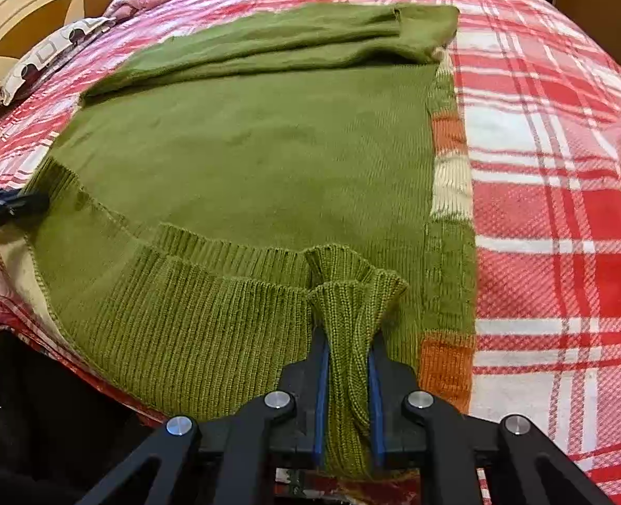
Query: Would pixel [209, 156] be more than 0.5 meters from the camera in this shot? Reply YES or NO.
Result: NO
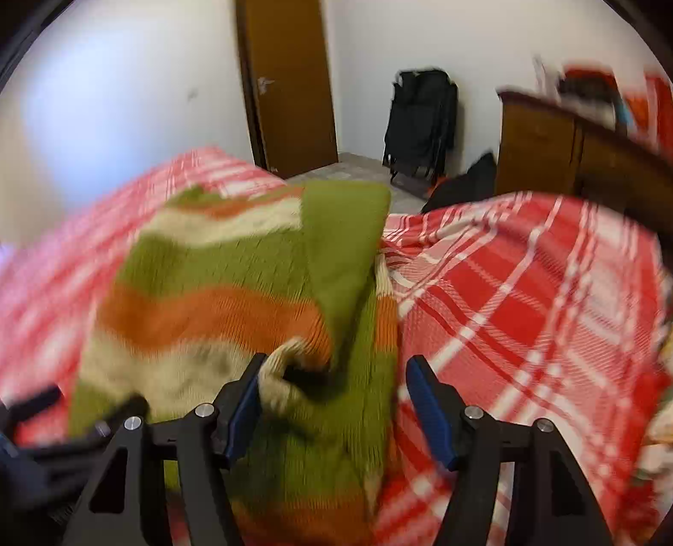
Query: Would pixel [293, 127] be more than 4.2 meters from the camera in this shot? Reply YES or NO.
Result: NO
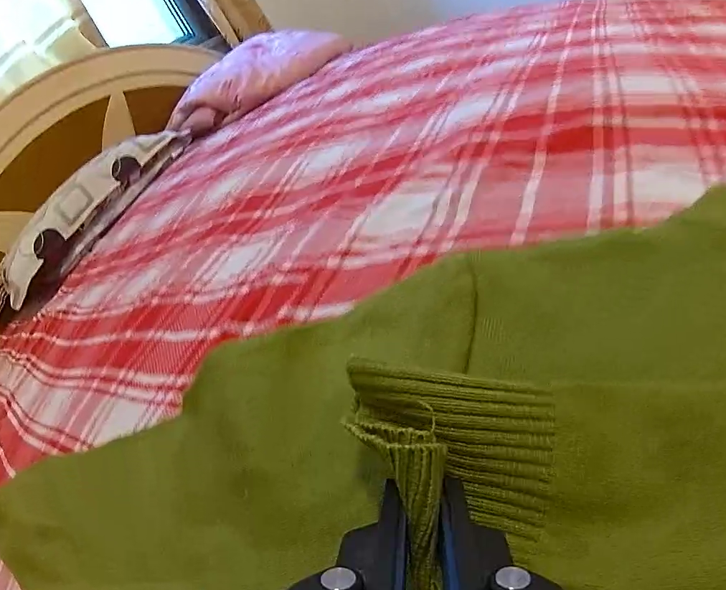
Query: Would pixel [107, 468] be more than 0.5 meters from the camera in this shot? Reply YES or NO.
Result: NO
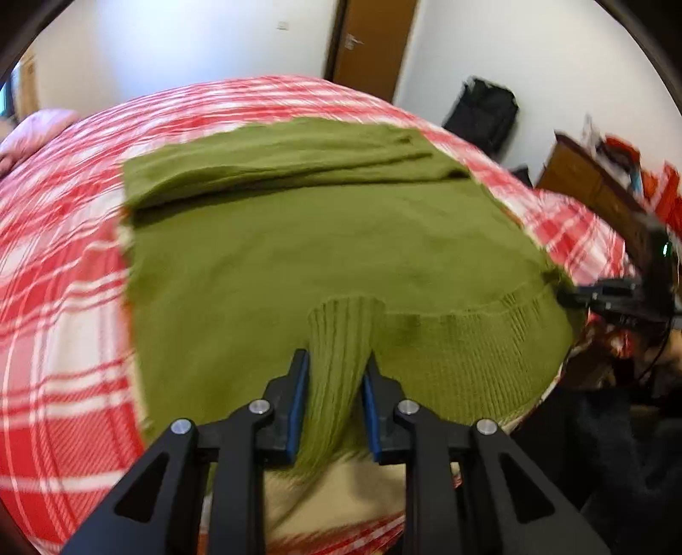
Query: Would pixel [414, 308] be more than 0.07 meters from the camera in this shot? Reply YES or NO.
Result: YES
